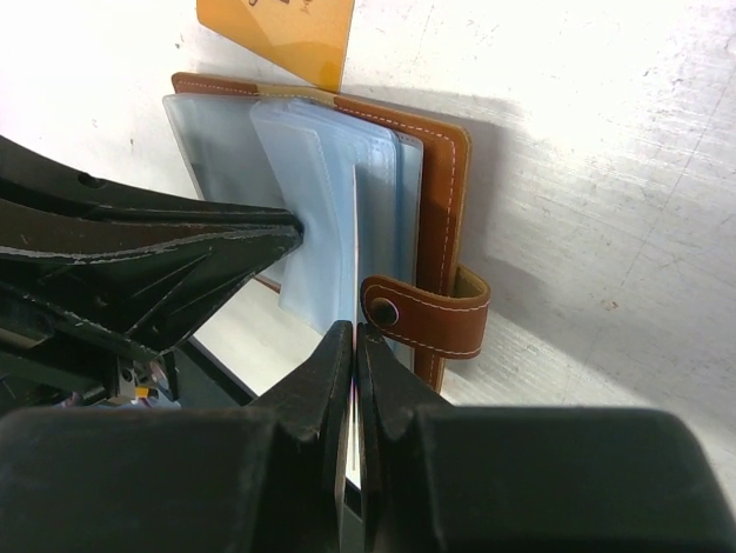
Operator: is point 322,235 nearer to camera compared to point 376,126
Answer yes or no.
Robot: No
Operator: Under 10 centimeters from the camera, point 488,240? Answer yes or no.
Robot: No
Operator: What is the distance between the camera and point 722,102?
Robot: 9.6 centimeters
Operator: please estimate depth for point 390,54
Robot: 14.2 centimeters
Operator: Can you estimate how far point 461,279 is from point 722,102?
Robot: 7.9 centimeters
Operator: Find out if point 461,279 is farther than 7 centimeters from the camera
Answer yes or no.
Robot: Yes
Operator: Say the depth of point 65,265.
Robot: 15.0 centimeters
